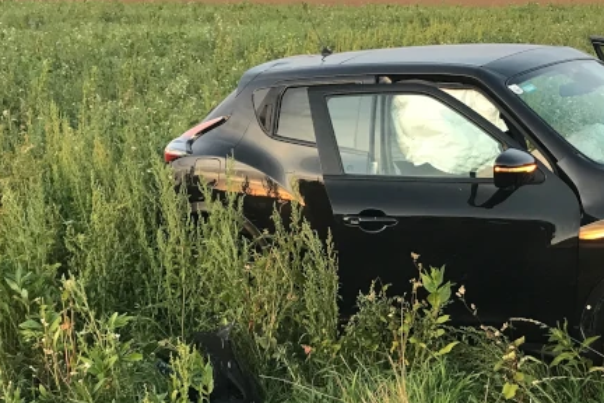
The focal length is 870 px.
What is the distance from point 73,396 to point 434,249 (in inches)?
80.9

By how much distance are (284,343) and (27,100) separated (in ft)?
24.5

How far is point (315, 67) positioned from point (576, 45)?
11.8 meters

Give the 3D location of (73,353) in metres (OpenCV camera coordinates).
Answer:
(-1.20, 0.80, 4.48)

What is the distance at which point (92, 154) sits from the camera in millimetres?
6644

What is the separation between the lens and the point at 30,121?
9.03 meters

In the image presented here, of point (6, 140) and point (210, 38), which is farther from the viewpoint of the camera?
point (210, 38)

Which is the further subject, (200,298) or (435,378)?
(200,298)

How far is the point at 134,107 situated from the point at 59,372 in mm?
6213

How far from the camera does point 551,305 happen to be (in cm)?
451

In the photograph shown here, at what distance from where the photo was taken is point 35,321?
14.4 feet

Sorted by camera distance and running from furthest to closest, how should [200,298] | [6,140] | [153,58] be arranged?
[153,58], [6,140], [200,298]

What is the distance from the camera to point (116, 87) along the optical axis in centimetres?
1258

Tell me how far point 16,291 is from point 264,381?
4.71ft

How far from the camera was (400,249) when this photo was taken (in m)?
4.84

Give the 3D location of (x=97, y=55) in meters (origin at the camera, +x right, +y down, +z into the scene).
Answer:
(-3.77, -2.67, 16.12)

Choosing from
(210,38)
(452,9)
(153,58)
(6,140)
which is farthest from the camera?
(452,9)

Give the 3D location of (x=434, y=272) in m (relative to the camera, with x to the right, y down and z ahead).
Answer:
(0.64, 0.35, 4.23)

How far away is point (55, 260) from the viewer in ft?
17.5

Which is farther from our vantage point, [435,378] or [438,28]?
[438,28]

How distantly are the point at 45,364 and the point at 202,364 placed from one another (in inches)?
35.1

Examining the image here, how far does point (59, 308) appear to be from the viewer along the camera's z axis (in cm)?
497

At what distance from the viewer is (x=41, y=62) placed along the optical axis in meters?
14.0
